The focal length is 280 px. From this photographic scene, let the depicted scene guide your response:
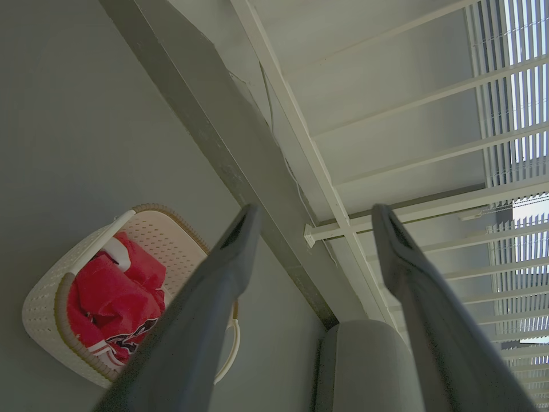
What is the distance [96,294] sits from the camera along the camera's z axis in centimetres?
39.3

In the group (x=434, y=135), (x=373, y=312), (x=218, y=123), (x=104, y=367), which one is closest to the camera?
(x=104, y=367)

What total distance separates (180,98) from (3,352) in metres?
0.591

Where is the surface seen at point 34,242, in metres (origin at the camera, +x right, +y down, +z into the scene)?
(-0.345, 0.052, 0.432)

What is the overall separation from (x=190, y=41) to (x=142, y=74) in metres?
0.174

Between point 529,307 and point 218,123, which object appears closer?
point 218,123

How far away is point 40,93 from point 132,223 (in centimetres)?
27.1

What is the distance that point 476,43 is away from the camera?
0.707 meters

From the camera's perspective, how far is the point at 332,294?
1229 millimetres

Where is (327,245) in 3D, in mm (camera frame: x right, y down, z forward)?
(263, 190, 1345)

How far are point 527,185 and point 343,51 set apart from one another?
2.378 ft

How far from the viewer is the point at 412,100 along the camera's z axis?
745 mm

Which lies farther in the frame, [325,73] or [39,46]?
[325,73]

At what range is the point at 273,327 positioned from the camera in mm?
896

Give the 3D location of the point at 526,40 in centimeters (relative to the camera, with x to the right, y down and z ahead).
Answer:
(69.6, -46.0, 65.9)

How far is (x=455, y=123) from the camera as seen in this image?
94.6 centimetres

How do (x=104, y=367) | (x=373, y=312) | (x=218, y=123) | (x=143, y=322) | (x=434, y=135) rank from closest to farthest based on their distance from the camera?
(x=104, y=367) → (x=143, y=322) → (x=218, y=123) → (x=434, y=135) → (x=373, y=312)

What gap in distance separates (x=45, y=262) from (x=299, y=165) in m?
0.900

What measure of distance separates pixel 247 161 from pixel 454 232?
93.0cm

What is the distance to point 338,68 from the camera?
947 millimetres

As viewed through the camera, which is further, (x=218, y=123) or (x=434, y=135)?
(x=434, y=135)

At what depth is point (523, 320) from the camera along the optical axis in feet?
3.741

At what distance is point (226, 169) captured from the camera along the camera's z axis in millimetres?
833
